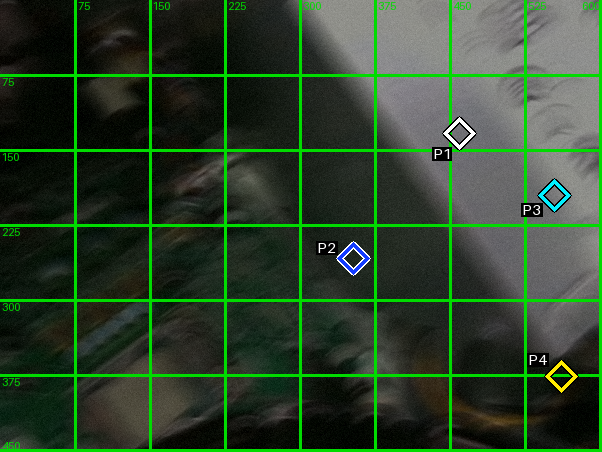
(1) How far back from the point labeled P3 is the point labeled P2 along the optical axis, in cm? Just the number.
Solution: 7.3
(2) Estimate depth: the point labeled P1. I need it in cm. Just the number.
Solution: 7.5
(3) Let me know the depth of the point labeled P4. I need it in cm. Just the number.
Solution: 23.0
